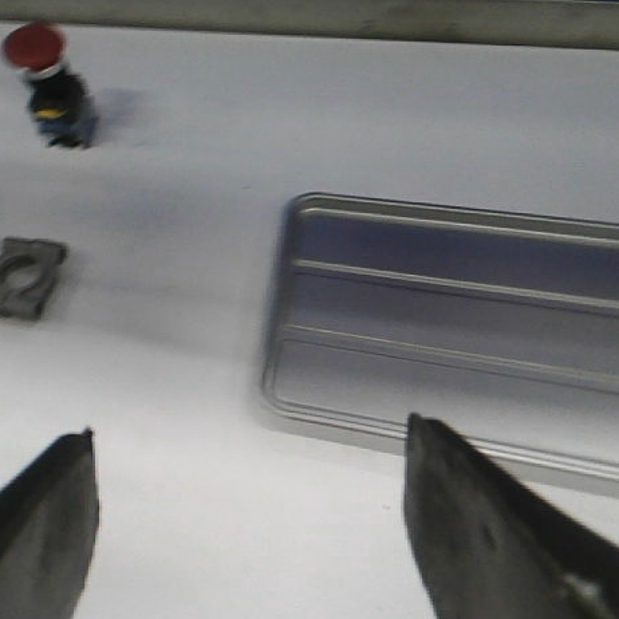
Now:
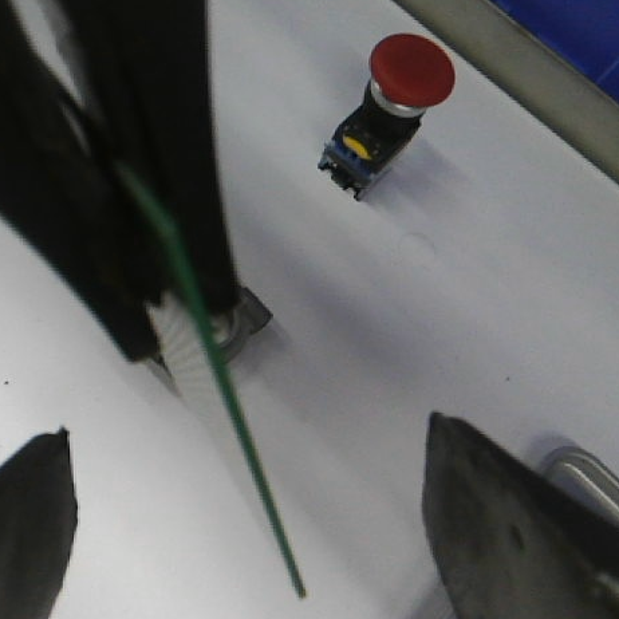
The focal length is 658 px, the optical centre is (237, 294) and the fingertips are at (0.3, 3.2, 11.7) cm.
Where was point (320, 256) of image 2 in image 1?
[78, 194]
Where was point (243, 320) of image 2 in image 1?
[44, 260]
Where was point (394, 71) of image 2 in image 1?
[22, 53]
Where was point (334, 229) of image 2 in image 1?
[79, 174]
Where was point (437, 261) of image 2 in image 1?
[161, 151]
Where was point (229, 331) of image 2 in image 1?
[36, 273]
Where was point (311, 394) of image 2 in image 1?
[121, 274]
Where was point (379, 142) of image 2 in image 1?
[59, 101]
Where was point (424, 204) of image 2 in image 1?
[134, 124]
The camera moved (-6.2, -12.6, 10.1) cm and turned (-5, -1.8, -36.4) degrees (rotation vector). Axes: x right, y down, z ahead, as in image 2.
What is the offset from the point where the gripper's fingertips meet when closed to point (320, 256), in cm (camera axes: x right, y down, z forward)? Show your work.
In image 1: (78, 194)
Lens distortion: small
With the camera's turn undone = (78, 194) rotated by (5, 1.8, 36.4) degrees = (205, 68)
Parallax in y = 68 - 256 = -188 px
Pixels from centre = 68 - 294 = -226 px
Depth = (focal length × move down - pixels from centre × move ahead) / parallax = (658 × (-12.6) - (-226) × 10.1) / (-188) = (-8290.8 - (-2282.6)) / (-188) = -6008.2 / (-188) = 32.0 cm
Right of the camera = (x - centre x) × depth / focal length = (320 - 237) × 32.0 / 658 = 4.0 cm
Down from the camera = (y - centre y) × depth / focal length = (256 - 294) × 32.0 / 658 = -1.8 cm
From the fingertips = (right, down, depth) - fingertips = (4.0, -1.8, 32.0) - (0.3, 3.2, 11.7) = (3.7, -5.0, 20.3) cm
Between the fingers? no
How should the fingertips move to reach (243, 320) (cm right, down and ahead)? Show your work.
In image 1: (44, 260)
Lens distortion: small
With the camera's turn undone = (44, 260) rotated by (5, 1.8, 36.4) degrees = (138, 103)
Parallax in y = 103 - 320 = -217 px
Pixels from centre = 103 - 294 = -191 px
Depth = (focal length × move down - pixels from centre × move ahead) / parallax = (658 × (-12.6) - (-191) × 10.1) / (-217) = (-8290.8 - (-1929.1)) / (-217) = -6361.7 / (-217) = 29.3 cm
Right of the camera = (x - centre x) × depth / focal length = (243 - 237) × 29.3 / 658 = 0.3 cm
Down from the camera = (y - centre y) × depth / focal length = (320 - 294) × 29.3 / 658 = 1.2 cm
From the fingertips = (right, down, depth) - fingertips = (0.3, 1.2, 29.3) - (0.3, 3.2, 11.7) = (0.0, -2.0, 17.6) cm
Between the fingers? no
